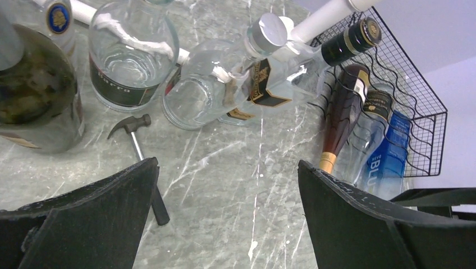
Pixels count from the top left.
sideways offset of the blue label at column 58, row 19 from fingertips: left by 0.159 m
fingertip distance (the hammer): 0.256 m
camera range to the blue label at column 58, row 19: 0.219 m
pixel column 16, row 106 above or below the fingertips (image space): above
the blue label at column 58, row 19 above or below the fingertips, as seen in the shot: above
